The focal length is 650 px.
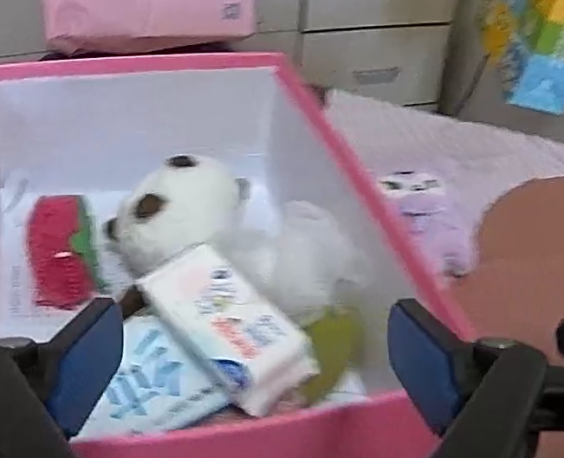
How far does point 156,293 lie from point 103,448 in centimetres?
13.0

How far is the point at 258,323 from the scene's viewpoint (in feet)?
0.987

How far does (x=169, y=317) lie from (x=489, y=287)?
9.25 inches

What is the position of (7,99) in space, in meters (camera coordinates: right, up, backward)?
(-0.182, 0.083, -0.395)

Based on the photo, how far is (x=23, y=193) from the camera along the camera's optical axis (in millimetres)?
440

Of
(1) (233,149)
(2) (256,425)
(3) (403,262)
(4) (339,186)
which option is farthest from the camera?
(1) (233,149)

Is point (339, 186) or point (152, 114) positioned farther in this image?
point (152, 114)

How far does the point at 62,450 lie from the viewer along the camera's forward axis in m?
0.071

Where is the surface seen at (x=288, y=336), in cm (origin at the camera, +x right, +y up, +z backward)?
(0.3, -5.0, -29.6)

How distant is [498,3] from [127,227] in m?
0.847

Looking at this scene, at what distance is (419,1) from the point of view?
1229mm

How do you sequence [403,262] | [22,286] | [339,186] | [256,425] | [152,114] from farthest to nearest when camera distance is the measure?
1. [152,114]
2. [22,286]
3. [339,186]
4. [403,262]
5. [256,425]

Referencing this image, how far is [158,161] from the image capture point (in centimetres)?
45.7

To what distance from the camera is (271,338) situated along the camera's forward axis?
0.294 metres

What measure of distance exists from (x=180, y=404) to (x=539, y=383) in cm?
22.4

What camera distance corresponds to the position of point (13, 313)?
359 millimetres

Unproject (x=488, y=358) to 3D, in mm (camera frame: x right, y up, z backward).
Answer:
(35, -23, -106)

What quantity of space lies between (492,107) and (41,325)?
109.4 centimetres

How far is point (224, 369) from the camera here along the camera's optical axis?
0.281 metres

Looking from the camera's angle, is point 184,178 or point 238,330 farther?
point 184,178

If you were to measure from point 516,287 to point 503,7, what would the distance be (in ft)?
2.271

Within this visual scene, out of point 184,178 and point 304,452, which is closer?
point 304,452

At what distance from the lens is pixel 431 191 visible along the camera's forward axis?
0.453 metres
